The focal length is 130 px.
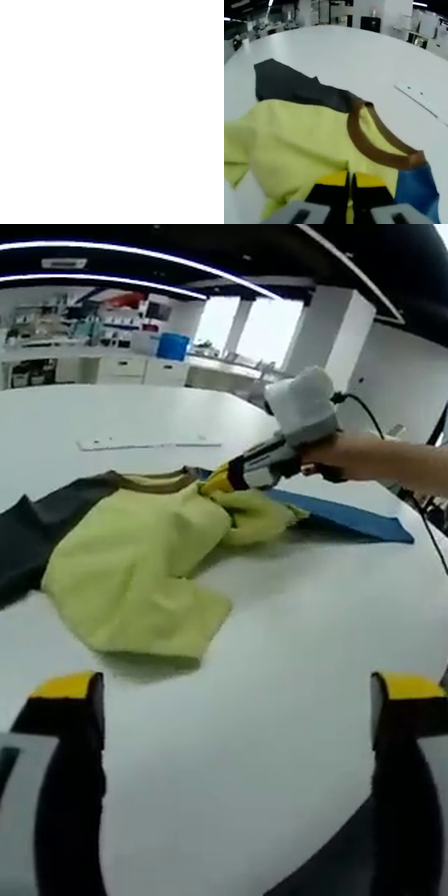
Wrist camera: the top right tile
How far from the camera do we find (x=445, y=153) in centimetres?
14.1

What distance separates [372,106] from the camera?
22.1 centimetres

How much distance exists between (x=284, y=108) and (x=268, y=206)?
0.524 ft

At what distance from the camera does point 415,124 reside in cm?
19.1

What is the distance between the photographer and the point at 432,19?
4.095 feet

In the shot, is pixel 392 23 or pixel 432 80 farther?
pixel 392 23

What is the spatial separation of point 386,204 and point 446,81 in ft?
1.434

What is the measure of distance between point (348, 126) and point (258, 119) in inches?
5.76

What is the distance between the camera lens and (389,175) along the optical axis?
13.0cm

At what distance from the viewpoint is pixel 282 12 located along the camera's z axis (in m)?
3.973

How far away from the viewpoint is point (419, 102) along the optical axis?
0.760ft

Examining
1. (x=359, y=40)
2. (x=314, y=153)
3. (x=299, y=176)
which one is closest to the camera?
(x=299, y=176)

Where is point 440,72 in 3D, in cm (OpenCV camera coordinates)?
(37.6, -14.6, 34.8)

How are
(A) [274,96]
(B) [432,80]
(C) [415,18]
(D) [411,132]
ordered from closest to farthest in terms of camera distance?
(D) [411,132]
(A) [274,96]
(B) [432,80]
(C) [415,18]

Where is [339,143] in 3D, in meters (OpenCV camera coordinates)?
(0.005, 0.041, 0.169)

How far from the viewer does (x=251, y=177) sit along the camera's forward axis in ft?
0.446

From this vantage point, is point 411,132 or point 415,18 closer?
point 411,132

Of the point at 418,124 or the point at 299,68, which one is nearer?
the point at 418,124

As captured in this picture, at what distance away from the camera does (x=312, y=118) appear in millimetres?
201

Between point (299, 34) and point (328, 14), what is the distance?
5090mm

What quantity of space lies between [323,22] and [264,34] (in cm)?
254.8

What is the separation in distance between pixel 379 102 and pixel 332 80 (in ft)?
0.411

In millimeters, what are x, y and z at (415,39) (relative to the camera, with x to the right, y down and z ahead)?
(1591, -1504, 2006)
